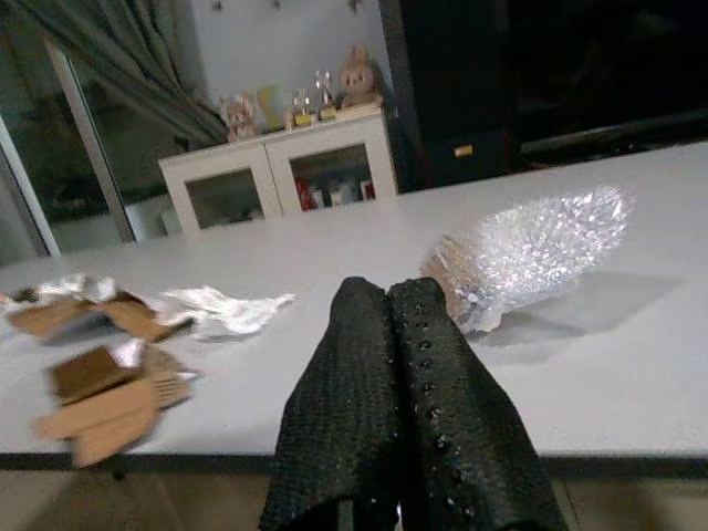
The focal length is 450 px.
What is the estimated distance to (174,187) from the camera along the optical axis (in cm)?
141.9

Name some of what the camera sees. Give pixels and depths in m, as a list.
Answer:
- white cabinet [281,170]: 1.342 m

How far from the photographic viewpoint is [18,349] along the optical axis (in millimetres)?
513

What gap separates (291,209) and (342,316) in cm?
131.9

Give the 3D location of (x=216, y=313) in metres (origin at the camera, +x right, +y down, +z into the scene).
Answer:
(-0.139, 0.055, 0.453)

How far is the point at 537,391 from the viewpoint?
0.816ft

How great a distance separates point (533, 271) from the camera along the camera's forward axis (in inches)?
11.38

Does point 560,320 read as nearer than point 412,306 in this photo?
No

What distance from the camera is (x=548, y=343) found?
0.288m

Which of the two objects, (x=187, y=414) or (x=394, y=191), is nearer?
(x=187, y=414)

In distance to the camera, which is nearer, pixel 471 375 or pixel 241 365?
pixel 471 375

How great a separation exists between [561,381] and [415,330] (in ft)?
0.696

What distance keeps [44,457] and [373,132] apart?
1.102 metres

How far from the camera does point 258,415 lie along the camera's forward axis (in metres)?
0.288

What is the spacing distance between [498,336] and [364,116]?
40.87 inches

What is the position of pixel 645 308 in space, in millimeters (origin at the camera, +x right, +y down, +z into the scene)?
(197, 33, 302)

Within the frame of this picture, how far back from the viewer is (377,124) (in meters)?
1.245

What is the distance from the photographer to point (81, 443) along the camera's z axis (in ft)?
0.956
